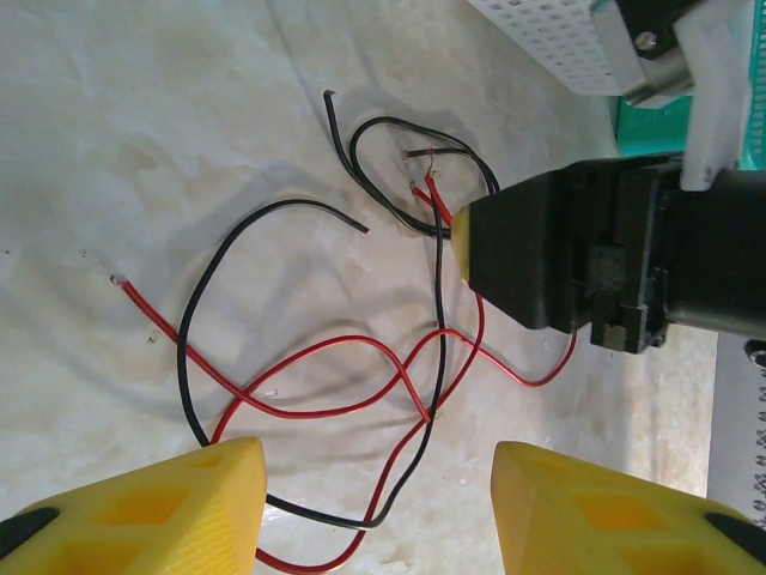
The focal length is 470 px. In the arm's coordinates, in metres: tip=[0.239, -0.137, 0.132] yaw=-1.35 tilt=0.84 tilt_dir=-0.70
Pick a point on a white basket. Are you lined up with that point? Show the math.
White basket: pixel (554, 30)
Going straight down, the gripper lands at: (177, 382)
Error right in the image ≈ 0.202 m
Error up in the image ≈ 0.195 m
Image right, in the arm's axes = (cos(yaw), sin(yaw)) = (cos(-1.35), sin(-1.35)) = (0.219, -0.976)
Image up, in the arm's axes = (-sin(yaw), cos(yaw)) = (0.976, 0.219)
Move = error right × image right + error up × image up = 0.202 × (0.219, -0.976) + 0.195 × (0.976, 0.219) = (0.235, -0.154) m
Target = tip + move = (0.239, -0.137) + (0.235, -0.154) = (0.474, -0.291) m
Length of the move = √(0.235² + (-0.154)²) = 0.281 m
Lined up (within 0.02 m)? 0.281 ≥ 0.02, so no
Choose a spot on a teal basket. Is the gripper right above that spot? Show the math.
Teal basket: pixel (644, 131)
Going straight down, the gripper lands at: (177, 382)
Error right in the image ≈ 0.371 m
Error up in the image ≈ 0.178 m
Image right, in the arm's axes = (cos(yaw), sin(yaw)) = (cos(-1.35), sin(-1.35)) = (0.219, -0.976)
Image up, in the arm's axes = (-sin(yaw), cos(yaw)) = (0.976, 0.219)
Move = error right × image right + error up × image up = 0.371 × (0.219, -0.976) + 0.178 × (0.976, 0.219) = (0.255, -0.323) m
Target = tip + move = (0.239, -0.137) + (0.255, -0.323) = (0.494, -0.460) m
Length of the move = √(0.255² + (-0.323)²) = 0.412 m
Lined up (within 0.02 m)? 0.412 ≥ 0.02, so no
